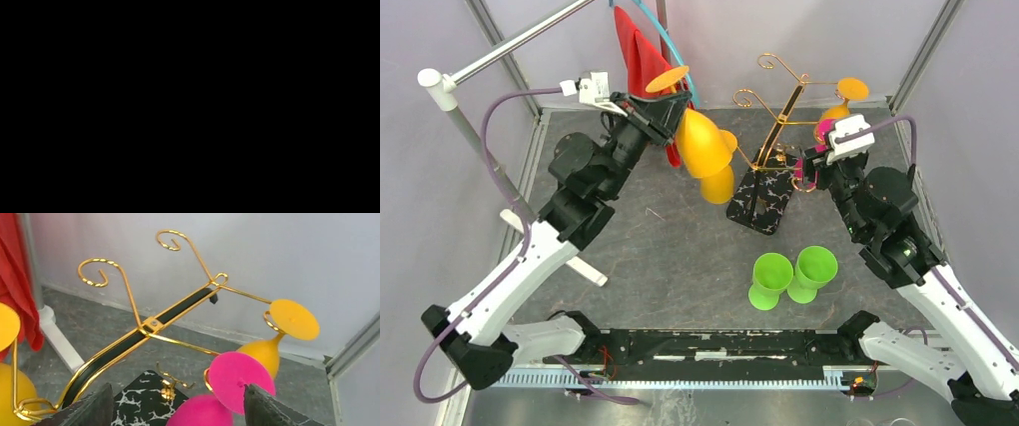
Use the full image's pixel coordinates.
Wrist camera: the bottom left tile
**Question:** What is the Euclidean distance from the gripper fingertips to the rack near <129, 339>?
**Answer:** 0.177 meters

